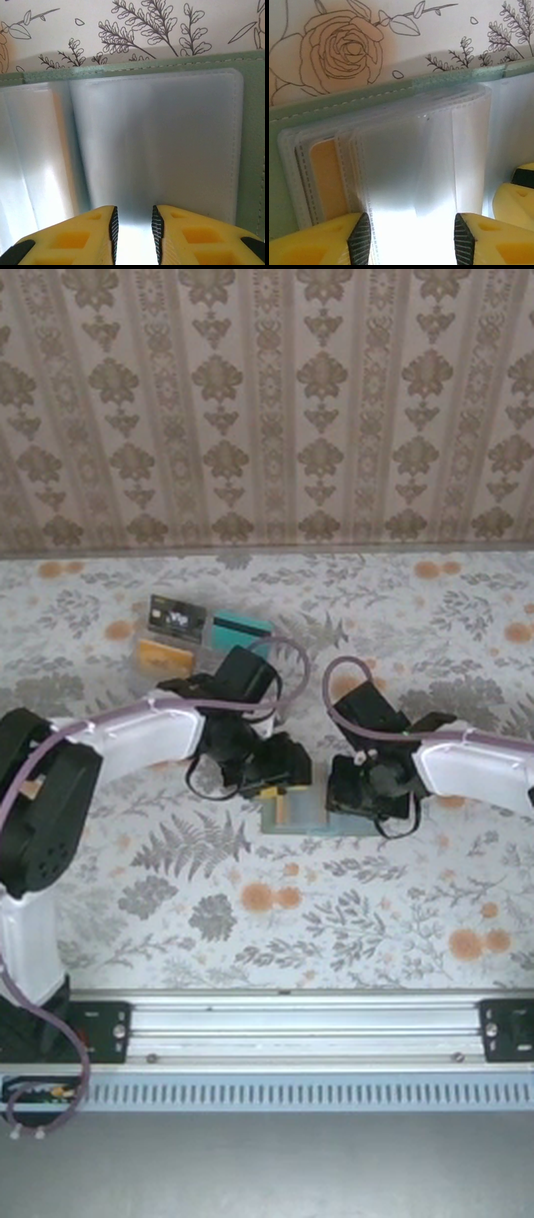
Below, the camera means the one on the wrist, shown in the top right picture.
Prompt: Move the end effector until it points at the tan-orange credit card at <328, 181> — how far in each direction, sideways and vertical?
Response: The move is 1.0 inches left and 0.7 inches up.

